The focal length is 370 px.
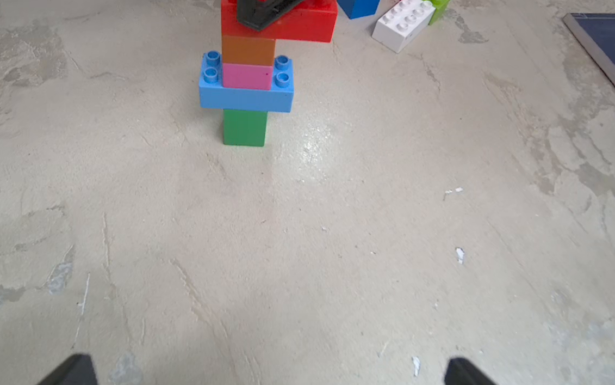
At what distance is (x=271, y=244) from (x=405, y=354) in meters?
0.101

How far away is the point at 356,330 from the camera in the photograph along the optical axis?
0.751 ft

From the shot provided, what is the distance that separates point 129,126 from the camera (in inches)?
10.60

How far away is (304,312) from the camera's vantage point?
0.228 meters

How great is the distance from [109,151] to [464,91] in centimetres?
31.0

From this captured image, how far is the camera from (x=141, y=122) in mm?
272

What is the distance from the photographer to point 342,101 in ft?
1.041

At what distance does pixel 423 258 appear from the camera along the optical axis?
0.259 meters

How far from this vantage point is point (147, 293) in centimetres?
21.7

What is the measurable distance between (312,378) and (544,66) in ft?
1.186

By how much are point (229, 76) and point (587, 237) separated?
0.280 m

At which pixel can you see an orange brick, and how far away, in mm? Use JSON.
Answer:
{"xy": [248, 50], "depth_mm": 212}

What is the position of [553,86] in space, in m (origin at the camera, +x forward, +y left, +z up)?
(0.370, -0.235, 0.098)

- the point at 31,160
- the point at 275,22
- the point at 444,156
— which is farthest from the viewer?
the point at 444,156

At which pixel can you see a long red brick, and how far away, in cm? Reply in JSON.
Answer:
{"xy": [305, 17], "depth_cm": 19.9}

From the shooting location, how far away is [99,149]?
10.08 inches

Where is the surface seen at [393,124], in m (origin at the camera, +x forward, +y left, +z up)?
(0.314, -0.071, 0.055)

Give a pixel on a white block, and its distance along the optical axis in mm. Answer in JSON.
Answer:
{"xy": [401, 20], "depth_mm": 356}

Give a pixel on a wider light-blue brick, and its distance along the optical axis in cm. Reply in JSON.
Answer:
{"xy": [246, 97], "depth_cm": 23.9}

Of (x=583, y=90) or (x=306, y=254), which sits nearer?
(x=306, y=254)

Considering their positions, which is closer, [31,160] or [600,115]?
[31,160]
